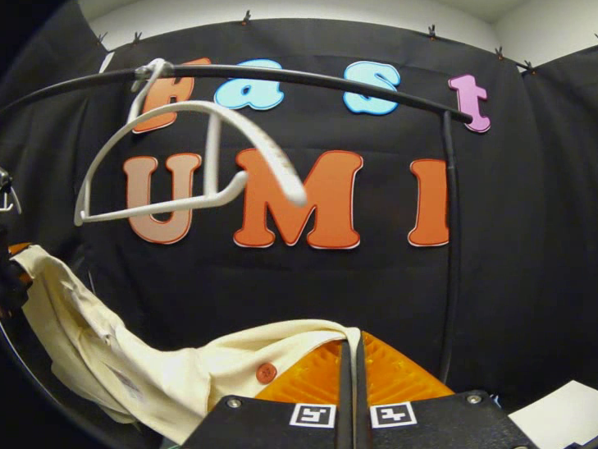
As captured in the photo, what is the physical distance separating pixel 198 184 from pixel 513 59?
181.3 cm

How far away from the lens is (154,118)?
0.766m

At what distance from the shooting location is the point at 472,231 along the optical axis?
0.779 metres

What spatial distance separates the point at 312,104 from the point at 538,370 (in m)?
1.656

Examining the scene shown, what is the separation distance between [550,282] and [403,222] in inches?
32.20

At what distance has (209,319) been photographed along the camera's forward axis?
798 mm

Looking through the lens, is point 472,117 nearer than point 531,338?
Yes

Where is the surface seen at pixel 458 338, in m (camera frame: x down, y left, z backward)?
(0.516, -0.587, -0.782)

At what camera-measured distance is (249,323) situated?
0.785 m

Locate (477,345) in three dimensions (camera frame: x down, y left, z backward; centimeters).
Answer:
(58.9, -69.4, -78.2)

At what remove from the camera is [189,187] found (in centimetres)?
76.7

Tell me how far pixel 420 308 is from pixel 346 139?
670 millimetres

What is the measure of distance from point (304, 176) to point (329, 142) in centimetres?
14.4

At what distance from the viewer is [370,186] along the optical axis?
76.4 centimetres

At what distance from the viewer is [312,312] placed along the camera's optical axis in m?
0.770

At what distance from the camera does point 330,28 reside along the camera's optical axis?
0.784 meters

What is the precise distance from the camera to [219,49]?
0.787m

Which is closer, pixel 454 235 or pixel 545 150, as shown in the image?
pixel 454 235

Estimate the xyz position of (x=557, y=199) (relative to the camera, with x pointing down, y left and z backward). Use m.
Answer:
(-0.110, -1.112, -0.719)

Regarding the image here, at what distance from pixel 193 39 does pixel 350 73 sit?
73.5 centimetres
